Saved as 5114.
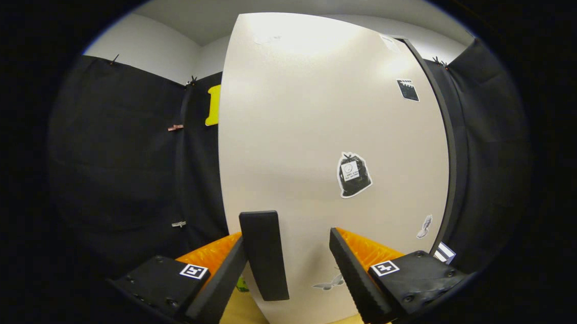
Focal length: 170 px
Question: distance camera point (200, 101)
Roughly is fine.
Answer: 870 millimeters.

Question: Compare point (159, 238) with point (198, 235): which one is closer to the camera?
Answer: Point (159, 238).

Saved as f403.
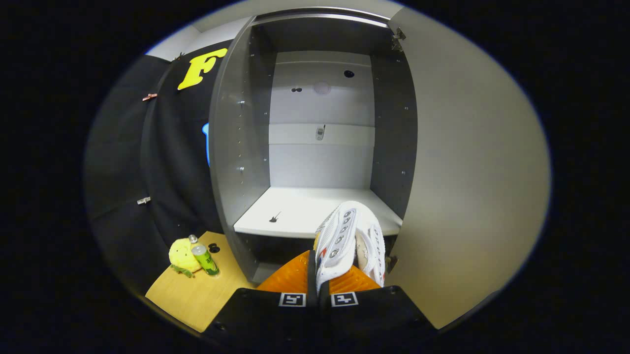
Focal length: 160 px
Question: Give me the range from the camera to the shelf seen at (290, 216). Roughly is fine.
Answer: 341 millimeters.

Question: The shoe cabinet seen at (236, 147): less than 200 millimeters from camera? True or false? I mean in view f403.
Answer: False.

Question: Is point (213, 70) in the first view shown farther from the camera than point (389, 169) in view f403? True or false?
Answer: True.

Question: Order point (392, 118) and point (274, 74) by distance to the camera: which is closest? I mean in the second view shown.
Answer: Point (392, 118).

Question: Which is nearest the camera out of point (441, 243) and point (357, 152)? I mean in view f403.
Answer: Point (441, 243).

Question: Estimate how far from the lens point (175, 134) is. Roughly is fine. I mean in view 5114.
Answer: 876 millimeters.

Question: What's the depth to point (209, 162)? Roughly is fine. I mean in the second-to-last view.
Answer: 821 millimeters.

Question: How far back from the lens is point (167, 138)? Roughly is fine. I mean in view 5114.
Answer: 822 millimeters.

